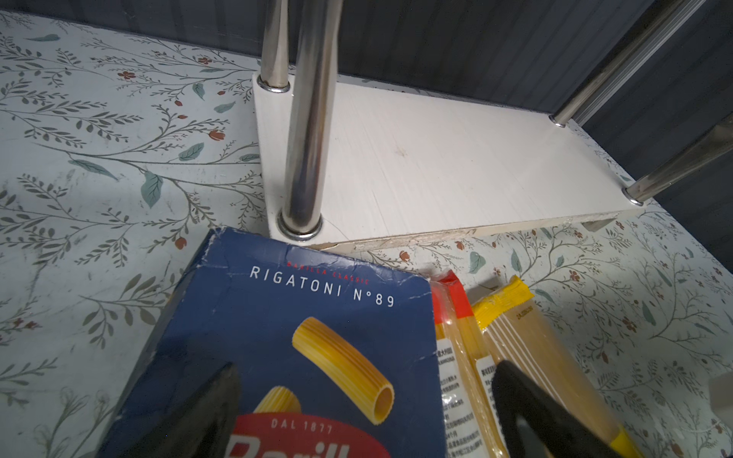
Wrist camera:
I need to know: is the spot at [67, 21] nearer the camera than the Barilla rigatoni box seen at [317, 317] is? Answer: nope
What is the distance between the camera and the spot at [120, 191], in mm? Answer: ~217 millimetres
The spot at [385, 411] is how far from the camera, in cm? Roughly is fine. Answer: ~13 centimetres
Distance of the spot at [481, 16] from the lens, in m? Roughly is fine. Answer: ~0.47 metres
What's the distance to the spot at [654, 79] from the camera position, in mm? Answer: ~587 millimetres
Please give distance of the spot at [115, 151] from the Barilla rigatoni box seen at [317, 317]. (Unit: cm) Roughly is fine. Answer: ~25 centimetres
